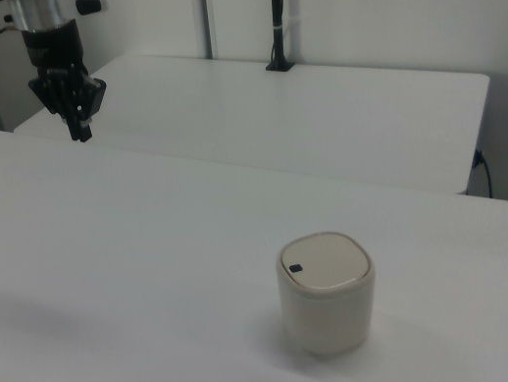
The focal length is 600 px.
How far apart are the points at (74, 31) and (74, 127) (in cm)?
15.1
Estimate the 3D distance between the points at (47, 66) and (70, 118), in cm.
10.2
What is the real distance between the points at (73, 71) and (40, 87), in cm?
8.1
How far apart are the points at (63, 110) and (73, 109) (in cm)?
2.1
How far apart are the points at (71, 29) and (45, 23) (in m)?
0.041
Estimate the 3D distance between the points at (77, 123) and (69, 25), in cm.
14.2
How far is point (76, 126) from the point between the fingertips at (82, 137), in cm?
2.1
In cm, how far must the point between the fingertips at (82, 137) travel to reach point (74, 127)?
2.2
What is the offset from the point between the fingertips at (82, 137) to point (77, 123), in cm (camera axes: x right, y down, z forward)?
-0.2, -1.9, -3.0
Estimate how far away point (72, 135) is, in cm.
90.5
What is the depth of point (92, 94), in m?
0.833
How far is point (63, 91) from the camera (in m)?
0.854
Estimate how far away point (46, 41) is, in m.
0.796
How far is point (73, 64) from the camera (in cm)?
82.4
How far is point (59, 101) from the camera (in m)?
0.870
